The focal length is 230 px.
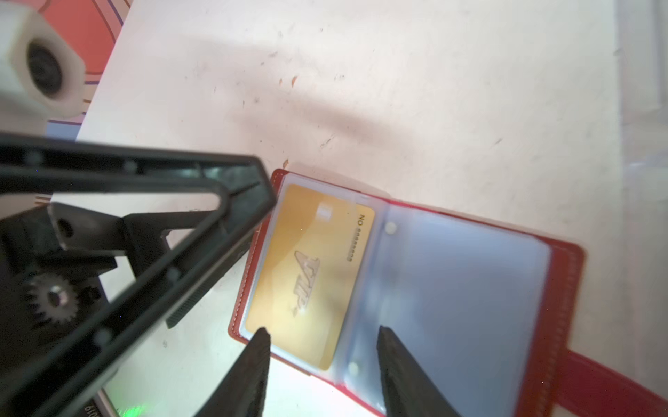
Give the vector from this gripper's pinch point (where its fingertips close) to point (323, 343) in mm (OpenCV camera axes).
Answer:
(2, 18, 33)

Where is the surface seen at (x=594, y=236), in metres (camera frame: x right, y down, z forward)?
(0.118, 0.012, 0.101)

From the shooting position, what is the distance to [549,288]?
10.1 centimetres

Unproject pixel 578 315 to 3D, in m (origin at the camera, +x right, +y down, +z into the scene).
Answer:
(0.110, 0.043, 0.099)

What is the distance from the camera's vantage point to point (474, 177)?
0.121 m

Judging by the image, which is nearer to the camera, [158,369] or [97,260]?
[97,260]

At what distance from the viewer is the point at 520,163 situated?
11.5cm

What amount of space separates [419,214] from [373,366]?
0.079 meters

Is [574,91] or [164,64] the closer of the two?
[574,91]

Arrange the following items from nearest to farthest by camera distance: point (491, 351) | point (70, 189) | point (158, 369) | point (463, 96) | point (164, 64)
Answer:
point (70, 189)
point (491, 351)
point (463, 96)
point (158, 369)
point (164, 64)

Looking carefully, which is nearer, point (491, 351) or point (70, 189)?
point (70, 189)

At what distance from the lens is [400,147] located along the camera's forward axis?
13.8 cm

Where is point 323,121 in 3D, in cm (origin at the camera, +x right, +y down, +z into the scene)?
(0.2, -5.6, 16.2)

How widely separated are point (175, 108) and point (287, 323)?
0.221 meters

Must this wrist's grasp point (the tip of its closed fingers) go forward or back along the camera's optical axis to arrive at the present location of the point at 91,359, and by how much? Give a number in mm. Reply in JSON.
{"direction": "back", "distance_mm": 50}

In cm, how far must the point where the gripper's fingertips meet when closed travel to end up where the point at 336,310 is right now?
3.5

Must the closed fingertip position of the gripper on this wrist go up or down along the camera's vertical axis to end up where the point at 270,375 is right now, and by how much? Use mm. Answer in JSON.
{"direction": "down", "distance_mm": 50}

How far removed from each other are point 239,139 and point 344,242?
0.397 ft

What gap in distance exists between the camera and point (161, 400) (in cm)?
17.9

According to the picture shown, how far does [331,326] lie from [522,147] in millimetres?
129

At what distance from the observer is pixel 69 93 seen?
0.110 meters

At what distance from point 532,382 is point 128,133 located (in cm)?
37.1

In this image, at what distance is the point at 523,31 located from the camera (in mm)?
123

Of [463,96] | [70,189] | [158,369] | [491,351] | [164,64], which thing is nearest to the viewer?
[70,189]

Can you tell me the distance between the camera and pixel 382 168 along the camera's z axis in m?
0.141

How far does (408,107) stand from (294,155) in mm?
80

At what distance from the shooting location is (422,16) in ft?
0.481
